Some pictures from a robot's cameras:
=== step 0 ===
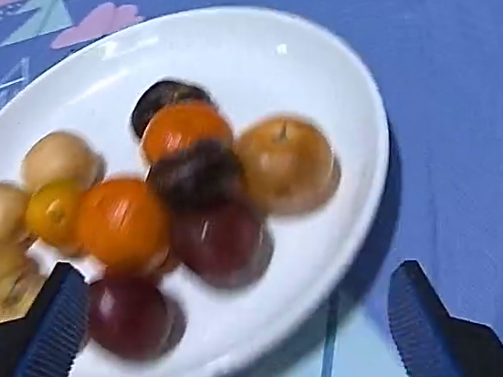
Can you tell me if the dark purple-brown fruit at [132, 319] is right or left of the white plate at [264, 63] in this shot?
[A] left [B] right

[A]

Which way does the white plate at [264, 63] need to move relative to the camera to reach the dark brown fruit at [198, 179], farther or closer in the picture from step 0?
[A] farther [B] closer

[B]

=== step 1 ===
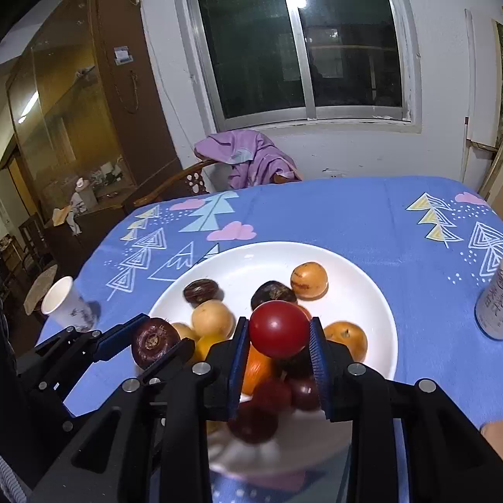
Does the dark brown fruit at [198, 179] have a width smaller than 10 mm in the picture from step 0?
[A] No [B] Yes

[A]

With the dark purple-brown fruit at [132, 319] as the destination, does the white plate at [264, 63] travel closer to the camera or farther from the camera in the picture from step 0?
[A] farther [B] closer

[B]

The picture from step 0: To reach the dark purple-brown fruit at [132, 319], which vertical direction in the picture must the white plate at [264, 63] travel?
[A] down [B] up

[A]

